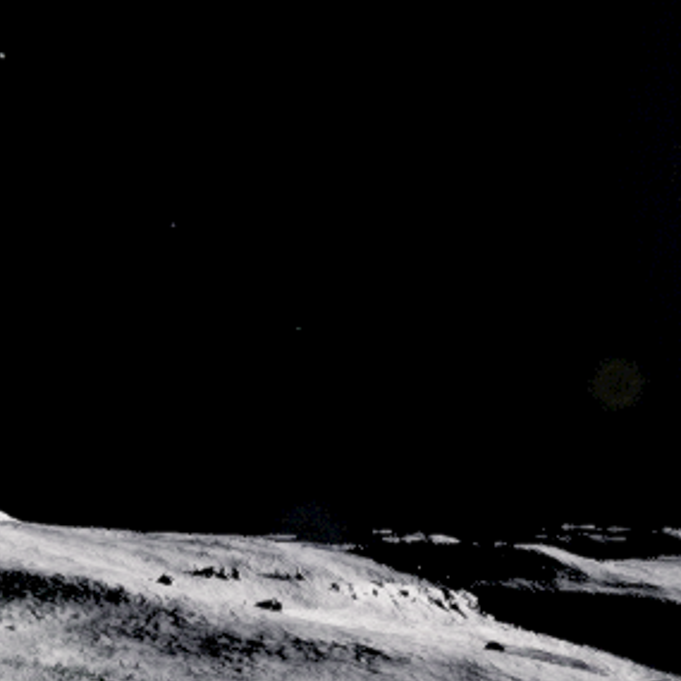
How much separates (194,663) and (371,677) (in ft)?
45.0

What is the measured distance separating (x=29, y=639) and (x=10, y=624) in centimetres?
497

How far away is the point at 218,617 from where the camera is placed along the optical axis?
77.7 meters

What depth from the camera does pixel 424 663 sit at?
198 feet

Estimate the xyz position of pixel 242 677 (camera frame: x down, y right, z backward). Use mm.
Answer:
(24424, -6684, -53027)

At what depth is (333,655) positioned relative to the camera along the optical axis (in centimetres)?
6112

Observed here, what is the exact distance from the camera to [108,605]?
7922cm

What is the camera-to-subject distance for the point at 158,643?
65.6 metres

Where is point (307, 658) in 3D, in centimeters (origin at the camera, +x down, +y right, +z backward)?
(2636, -252, -5996)

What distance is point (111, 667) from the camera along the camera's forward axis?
56.1m

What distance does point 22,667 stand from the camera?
2125 inches

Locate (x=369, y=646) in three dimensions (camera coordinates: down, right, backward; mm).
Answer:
(28289, 2692, -66034)

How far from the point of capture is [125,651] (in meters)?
62.5

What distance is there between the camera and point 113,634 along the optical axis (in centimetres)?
6856

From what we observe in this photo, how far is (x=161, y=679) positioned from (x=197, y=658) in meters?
8.32
